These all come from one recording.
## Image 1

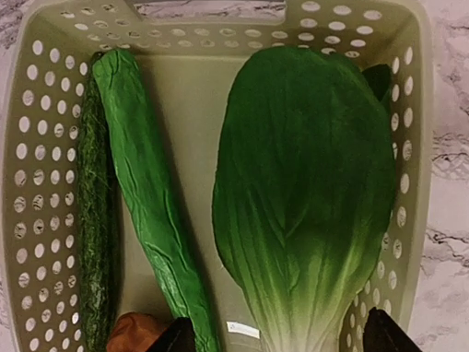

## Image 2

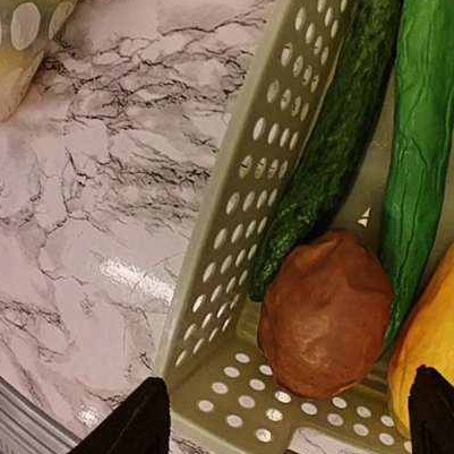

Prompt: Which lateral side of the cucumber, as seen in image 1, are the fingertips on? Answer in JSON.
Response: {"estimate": "right"}

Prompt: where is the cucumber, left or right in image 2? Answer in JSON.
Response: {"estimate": "right"}

